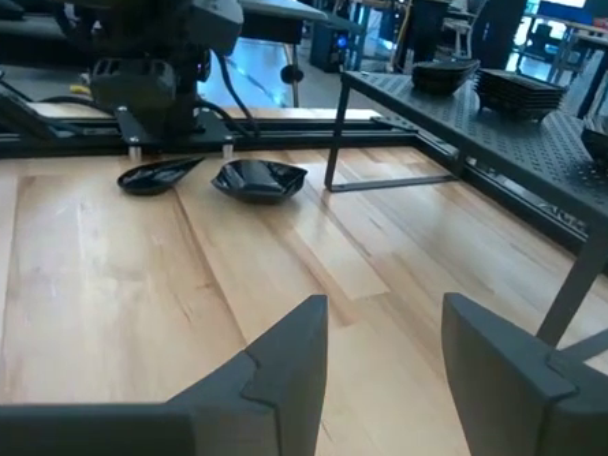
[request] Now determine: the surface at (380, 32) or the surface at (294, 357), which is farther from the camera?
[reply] Of the pair the surface at (380, 32) and the surface at (294, 357), the one farther out is the surface at (380, 32).
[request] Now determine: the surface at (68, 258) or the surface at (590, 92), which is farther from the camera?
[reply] Of the pair the surface at (68, 258) and the surface at (590, 92), the one farther out is the surface at (590, 92).
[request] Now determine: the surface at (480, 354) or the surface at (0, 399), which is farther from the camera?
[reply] Of the pair the surface at (480, 354) and the surface at (0, 399), the one farther out is the surface at (0, 399).
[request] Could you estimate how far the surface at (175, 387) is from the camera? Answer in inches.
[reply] The distance between the lens and the surface at (175, 387) is 10.7 inches.
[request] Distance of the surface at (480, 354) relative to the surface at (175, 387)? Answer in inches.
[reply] A string stretched from the surface at (175, 387) to the surface at (480, 354) would measure 9.1 inches.
